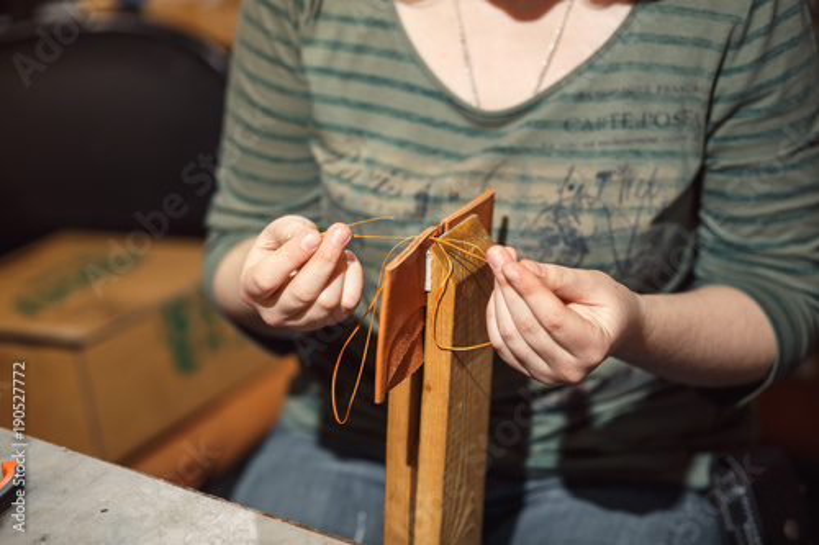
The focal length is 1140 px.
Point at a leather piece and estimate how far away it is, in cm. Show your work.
Pixel: (413, 300)
Edge pixels: (375, 401), (487, 190)
Size in pixels = sqrt((487 - 375)^2 + (401 - 190)^2) = 239 px
True size ≈ 16.2 cm
Depth = focal length * true size / size in pixels = 1140 * 16.2 / 239 = 77.3 cm
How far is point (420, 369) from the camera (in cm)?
83.6
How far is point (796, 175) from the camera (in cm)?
98.8
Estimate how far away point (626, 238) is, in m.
0.98
